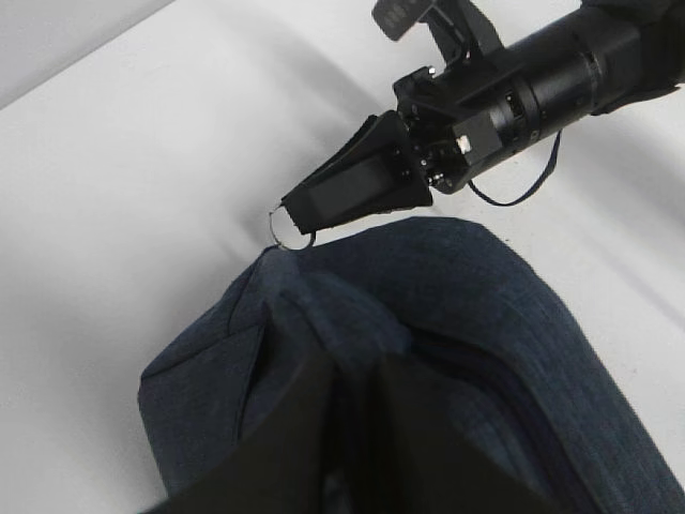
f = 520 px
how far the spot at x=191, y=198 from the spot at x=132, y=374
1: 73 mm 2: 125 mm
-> 2: 125 mm
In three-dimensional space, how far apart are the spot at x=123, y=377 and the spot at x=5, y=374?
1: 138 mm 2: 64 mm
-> 2: 64 mm
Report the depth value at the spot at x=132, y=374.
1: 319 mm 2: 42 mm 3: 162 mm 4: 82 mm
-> 1: 319 mm
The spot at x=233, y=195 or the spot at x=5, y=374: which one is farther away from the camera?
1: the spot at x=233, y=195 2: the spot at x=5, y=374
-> 1: the spot at x=233, y=195
